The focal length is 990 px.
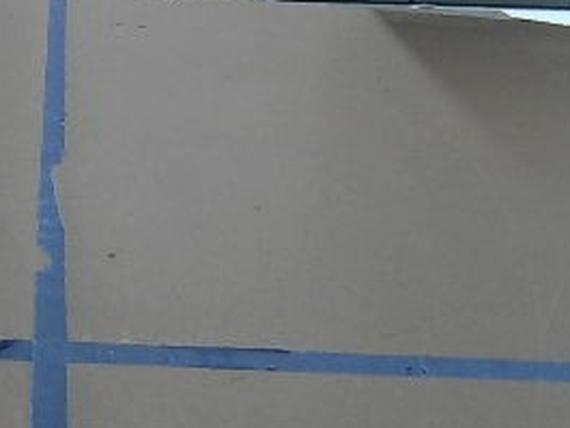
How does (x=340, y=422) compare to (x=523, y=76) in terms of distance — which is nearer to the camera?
(x=340, y=422)

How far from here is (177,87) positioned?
49.9cm

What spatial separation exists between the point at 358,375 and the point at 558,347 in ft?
0.250

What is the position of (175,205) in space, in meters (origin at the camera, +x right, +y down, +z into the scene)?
(-0.042, -0.003, 0.384)

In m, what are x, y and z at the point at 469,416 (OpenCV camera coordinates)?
(0.053, 0.059, 0.298)

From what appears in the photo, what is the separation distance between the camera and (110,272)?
0.332 meters

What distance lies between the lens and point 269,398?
0.287 meters

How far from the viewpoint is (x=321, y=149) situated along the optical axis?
0.459 m

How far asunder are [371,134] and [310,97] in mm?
47

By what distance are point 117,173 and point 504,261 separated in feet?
0.503

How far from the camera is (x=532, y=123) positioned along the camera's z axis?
20.95 inches

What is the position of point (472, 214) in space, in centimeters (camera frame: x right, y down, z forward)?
(7.5, 0.0, 42.4)

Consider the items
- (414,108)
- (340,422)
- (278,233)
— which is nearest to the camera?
(340,422)

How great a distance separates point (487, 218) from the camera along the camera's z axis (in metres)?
0.422

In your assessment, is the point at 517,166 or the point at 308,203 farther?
the point at 517,166

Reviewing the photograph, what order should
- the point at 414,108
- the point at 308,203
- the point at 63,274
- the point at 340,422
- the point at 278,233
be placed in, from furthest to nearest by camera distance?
the point at 414,108 > the point at 308,203 > the point at 278,233 > the point at 63,274 > the point at 340,422

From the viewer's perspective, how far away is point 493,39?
2.165 ft

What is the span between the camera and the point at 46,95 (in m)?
0.463

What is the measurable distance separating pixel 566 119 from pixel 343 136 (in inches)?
5.45

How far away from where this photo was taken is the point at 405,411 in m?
0.294

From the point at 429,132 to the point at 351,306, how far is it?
0.180m

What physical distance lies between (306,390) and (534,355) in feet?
0.274

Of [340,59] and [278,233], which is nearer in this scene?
[278,233]
